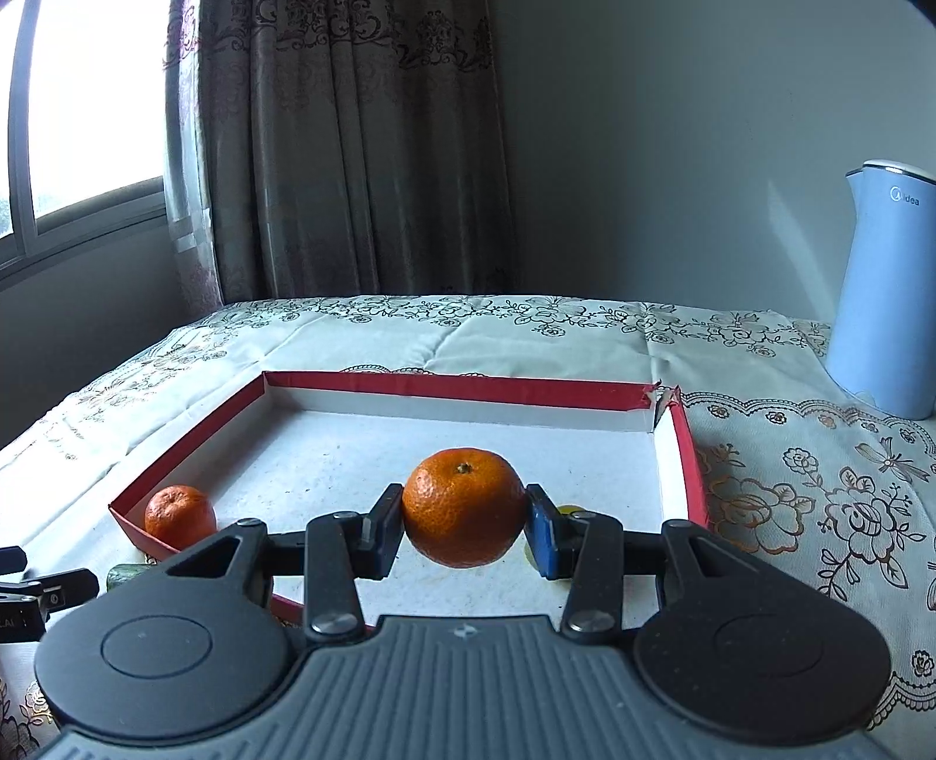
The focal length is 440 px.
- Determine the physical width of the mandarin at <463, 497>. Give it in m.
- 0.034 m
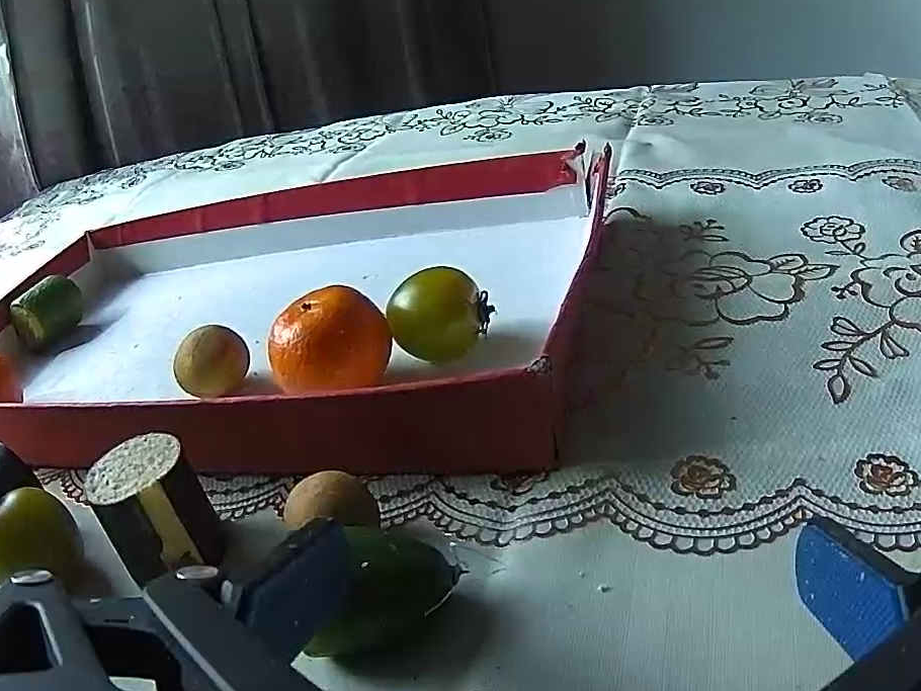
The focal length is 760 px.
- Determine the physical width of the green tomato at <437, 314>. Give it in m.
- 0.035 m
